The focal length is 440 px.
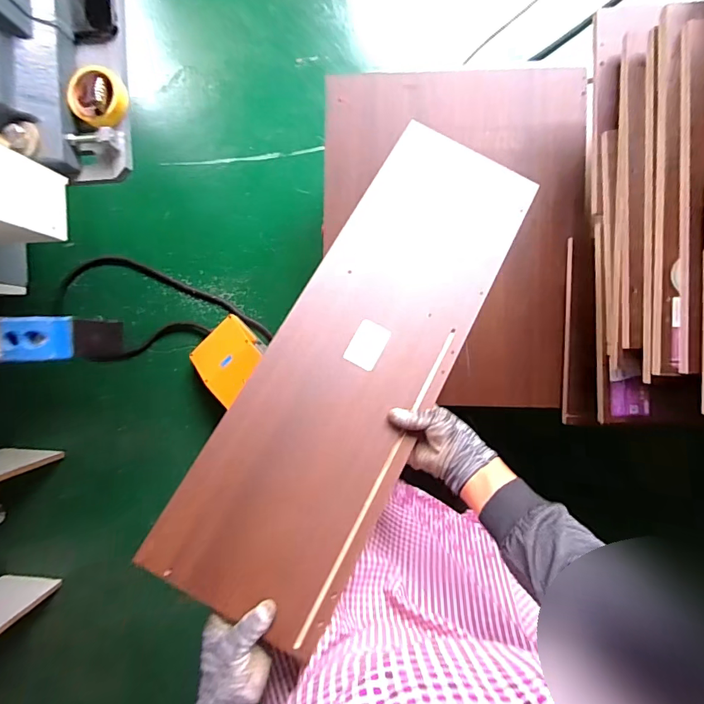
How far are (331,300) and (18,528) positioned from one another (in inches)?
57.97

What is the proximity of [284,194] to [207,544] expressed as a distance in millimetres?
1013

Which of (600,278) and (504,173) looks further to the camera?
(600,278)

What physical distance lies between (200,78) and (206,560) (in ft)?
4.607

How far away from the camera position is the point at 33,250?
1.224 metres

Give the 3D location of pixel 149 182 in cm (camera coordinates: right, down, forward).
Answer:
(-62.7, -52.5, 136.4)

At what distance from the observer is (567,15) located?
1.309m

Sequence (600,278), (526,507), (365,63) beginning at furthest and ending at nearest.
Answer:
(365,63)
(600,278)
(526,507)

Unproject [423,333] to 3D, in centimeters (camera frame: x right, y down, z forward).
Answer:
(9.9, -2.6, 61.0)

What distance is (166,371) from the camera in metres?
1.368

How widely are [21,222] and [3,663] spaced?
61.95 inches

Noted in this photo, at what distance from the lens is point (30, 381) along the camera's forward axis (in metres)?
1.316

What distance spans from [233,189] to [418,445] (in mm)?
1058

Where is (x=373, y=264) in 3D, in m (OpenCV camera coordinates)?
(0.031, -0.125, 0.633)

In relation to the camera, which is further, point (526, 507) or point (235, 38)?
point (235, 38)

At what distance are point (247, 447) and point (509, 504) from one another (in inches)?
12.29

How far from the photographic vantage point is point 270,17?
1.364m

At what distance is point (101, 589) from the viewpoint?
1590 mm

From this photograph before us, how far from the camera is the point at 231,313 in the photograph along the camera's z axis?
1.323 metres

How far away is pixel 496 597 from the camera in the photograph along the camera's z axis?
609 mm

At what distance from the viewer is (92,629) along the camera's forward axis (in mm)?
1604

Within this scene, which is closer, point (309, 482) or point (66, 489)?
point (309, 482)

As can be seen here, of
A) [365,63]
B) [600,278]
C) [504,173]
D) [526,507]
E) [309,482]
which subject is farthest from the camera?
[365,63]
